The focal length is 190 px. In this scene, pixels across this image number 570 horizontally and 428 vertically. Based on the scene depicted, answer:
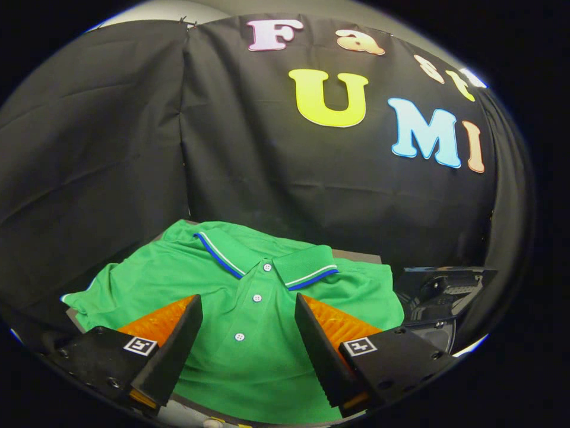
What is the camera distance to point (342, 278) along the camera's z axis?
0.197m

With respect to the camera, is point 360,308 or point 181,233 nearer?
point 360,308

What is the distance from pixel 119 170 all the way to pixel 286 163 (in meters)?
0.654

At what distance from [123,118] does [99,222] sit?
0.445 metres

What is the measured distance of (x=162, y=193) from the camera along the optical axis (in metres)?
0.696

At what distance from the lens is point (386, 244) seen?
0.802 m

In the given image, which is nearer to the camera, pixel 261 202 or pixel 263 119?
pixel 263 119

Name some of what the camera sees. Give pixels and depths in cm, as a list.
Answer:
- green short-sleeved polo shirt [249,332]: 14.8 cm
- black cloth wall [107,154]: 42.2 cm

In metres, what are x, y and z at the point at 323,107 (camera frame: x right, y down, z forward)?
(0.172, -0.486, 0.661)

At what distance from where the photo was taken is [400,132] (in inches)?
24.64

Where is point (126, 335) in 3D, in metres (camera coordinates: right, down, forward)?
(-0.073, 0.068, 0.050)

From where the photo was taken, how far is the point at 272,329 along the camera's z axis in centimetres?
15.2

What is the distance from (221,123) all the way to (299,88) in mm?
368

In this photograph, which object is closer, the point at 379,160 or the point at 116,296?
the point at 116,296

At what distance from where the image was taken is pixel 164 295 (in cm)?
16.8

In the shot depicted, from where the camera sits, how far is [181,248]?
243mm

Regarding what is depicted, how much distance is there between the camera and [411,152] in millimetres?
643

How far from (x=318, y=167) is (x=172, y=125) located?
64.2 centimetres
